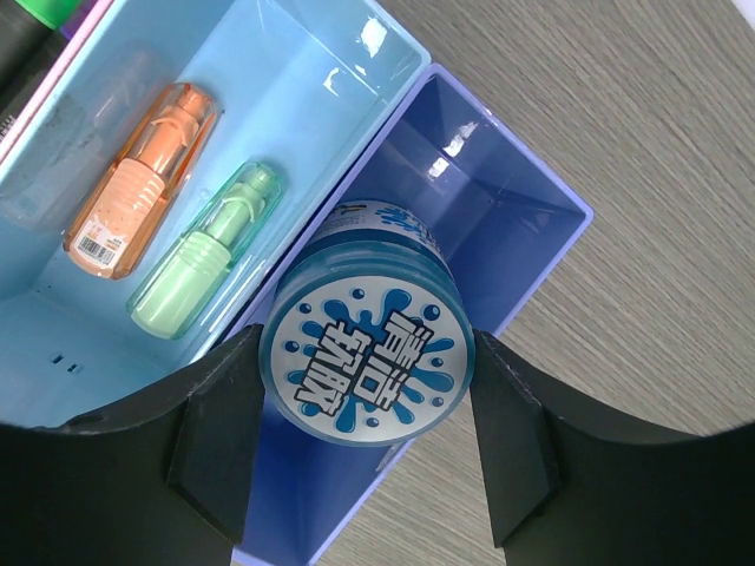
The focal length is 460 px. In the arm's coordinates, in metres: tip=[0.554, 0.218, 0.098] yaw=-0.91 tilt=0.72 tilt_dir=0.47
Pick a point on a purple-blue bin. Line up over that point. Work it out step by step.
Purple-blue bin: pixel (504, 221)
Where the gripper would land: (370, 338)
Gap right in the picture ≈ 0.065 m
Gap up in the picture ≈ 0.036 m
Picture right, in the arm's axes = (cos(yaw), sin(yaw)) = (cos(-0.91), sin(-0.91)) = (0.614, -0.790)
Picture up, in the arm's axes = (-sin(yaw), cos(yaw)) = (0.790, 0.614)
Move = gap right × picture right + gap up × picture up = 0.065 × (0.614, -0.790) + 0.036 × (0.790, 0.614) = (0.068, -0.029) m
Target = tip + move = (0.554, 0.218) + (0.068, -0.029) = (0.622, 0.189) m
Distance to move = √(0.068² + (-0.029)²) = 0.074 m
Already lined up (within 0.02 m)? 0.074 ≥ 0.02, so no
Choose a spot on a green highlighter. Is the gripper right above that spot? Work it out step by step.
Green highlighter: pixel (179, 288)
Where the gripper would land: (370, 338)
Gap right in the picture ≈ -0.072 m
Gap up in the picture ≈ 0.007 m
Picture right, in the arm's axes = (cos(yaw), sin(yaw)) = (cos(-0.91), sin(-0.91)) = (0.614, -0.790)
Picture up, in the arm's axes = (-sin(yaw), cos(yaw)) = (0.790, 0.614)
Move = gap right × picture right + gap up × picture up = -0.072 × (0.614, -0.790) + 0.007 × (0.790, 0.614) = (-0.039, 0.061) m
Target = tip + move = (0.554, 0.218) + (-0.039, 0.061) = (0.515, 0.279) m
Distance to move = √((-0.039)² + 0.061²) = 0.072 m
Lined up (within 0.02 m)? 0.072 ≥ 0.02, so no
